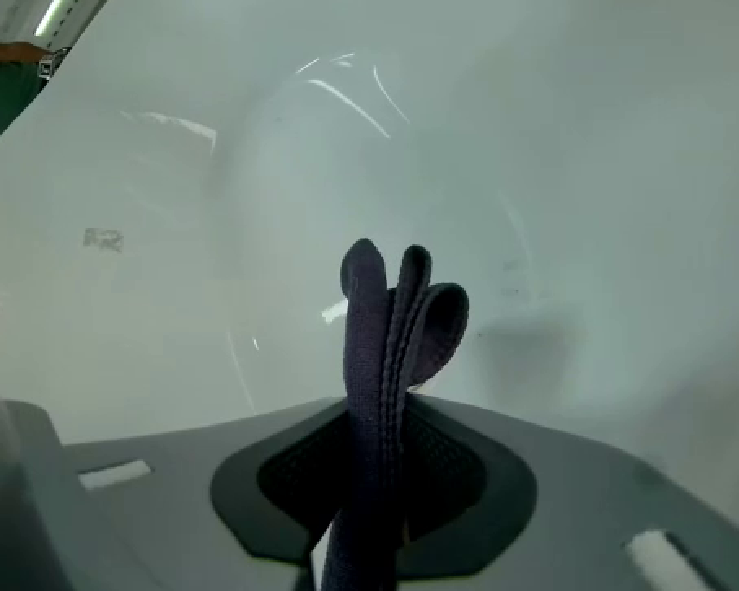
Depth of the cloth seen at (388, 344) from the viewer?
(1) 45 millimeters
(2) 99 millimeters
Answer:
2
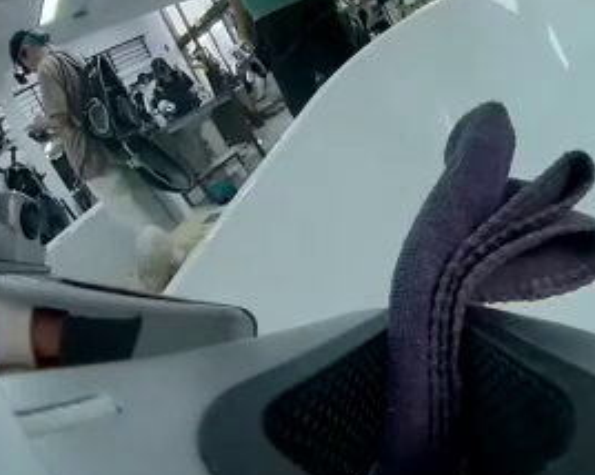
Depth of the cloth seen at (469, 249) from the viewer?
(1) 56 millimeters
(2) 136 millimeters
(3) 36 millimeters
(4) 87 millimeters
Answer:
4
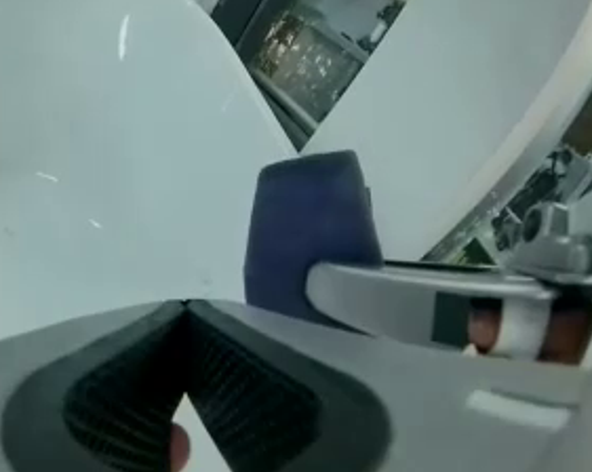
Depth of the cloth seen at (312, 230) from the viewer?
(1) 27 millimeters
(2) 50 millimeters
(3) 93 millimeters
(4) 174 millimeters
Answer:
4
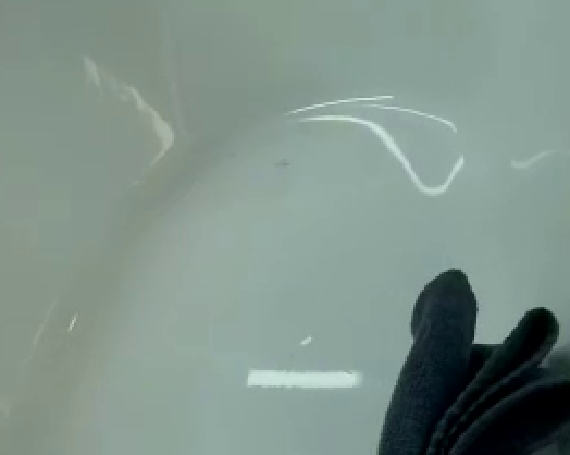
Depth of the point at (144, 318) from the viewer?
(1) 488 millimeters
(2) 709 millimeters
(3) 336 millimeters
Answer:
3
